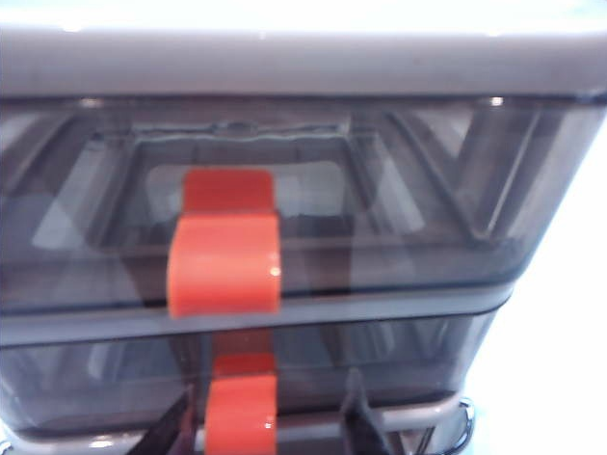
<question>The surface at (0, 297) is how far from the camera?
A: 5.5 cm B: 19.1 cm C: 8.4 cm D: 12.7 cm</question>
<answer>C</answer>
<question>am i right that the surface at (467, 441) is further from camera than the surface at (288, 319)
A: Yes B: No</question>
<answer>A</answer>
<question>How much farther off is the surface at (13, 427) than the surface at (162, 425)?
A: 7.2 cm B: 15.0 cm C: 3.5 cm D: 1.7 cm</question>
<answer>C</answer>
